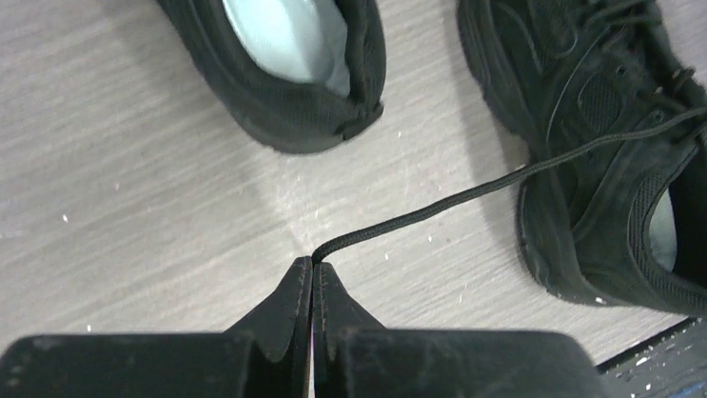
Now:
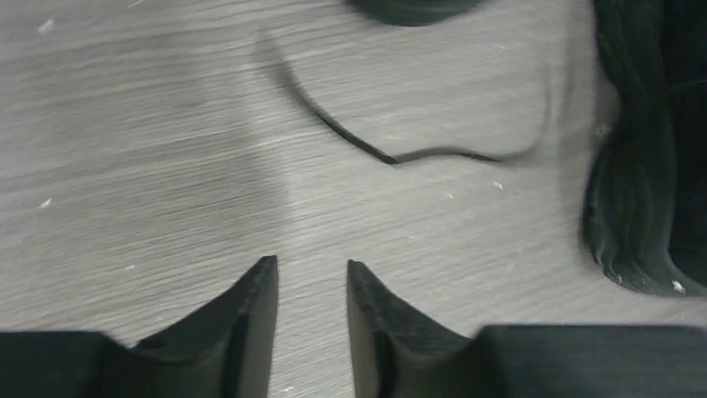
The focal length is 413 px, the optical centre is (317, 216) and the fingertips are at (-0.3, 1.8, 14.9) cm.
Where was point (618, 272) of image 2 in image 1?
[556, 290]
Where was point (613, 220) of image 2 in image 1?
[539, 247]
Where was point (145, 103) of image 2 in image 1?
[136, 249]
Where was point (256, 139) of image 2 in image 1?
[219, 254]
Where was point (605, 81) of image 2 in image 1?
[505, 132]
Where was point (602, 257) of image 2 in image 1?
[540, 278]
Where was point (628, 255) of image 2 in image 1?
[556, 276]
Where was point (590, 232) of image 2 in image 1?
[527, 258]
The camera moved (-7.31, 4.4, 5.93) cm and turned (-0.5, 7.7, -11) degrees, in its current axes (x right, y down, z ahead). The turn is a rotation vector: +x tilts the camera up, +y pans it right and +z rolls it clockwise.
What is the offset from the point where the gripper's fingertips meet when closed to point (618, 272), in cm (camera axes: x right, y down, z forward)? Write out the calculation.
Match in image 1: (556, 290)
Lens distortion: small
Corrected for the turn = (556, 290) rotated by (0.5, -7.7, 11) degrees = (470, 318)
Disparity in x = 470 - 618 = -148 px
Pixels from centre = 470 - 317 = 153 px
Depth = (focal length * move right - pixels from centre * move ahead) / disparity = (413 * (-7.31) - 153 * 5.93) / (-148) = (-3019.03 - 907.29) / (-148) = -3926.32 / (-148) = 26.5 cm
Right of the camera ~ 19.6 cm
Down from the camera ~ 3.7 cm
From the fingertips = (right, down, depth) - fingertips = (19.6, 3.7, 26.5) - (-0.3, 1.8, 14.9) = (19.9, 1.9, 11.6) cm
Between the fingers? no
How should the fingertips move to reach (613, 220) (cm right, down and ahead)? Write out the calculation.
Match in image 1: (539, 247)
Lens distortion: small
Corrected for the turn = (539, 247) rotated by (0.5, -7.7, 11) degrees = (463, 276)
Disparity in x = 463 - 613 = -150 px
Pixels from centre = 463 - 317 = 146 px
Depth = (focal length * move right - pixels from centre * move ahead) / disparity = (413 * (-7.31) - 146 * 5.93) / (-150) = (-3019.03 - 865.78) / (-150) = -3884.81 / (-150) = 25.9 cm
Right of the camera ~ 18.8 cm
Down from the camera ~ 0.3 cm
From the fingertips = (right, down, depth) - fingertips = (18.8, 0.3, 25.9) - (-0.3, 1.8, 14.9) = (19.1, -1.5, 11.0) cm
Between the fingers? no
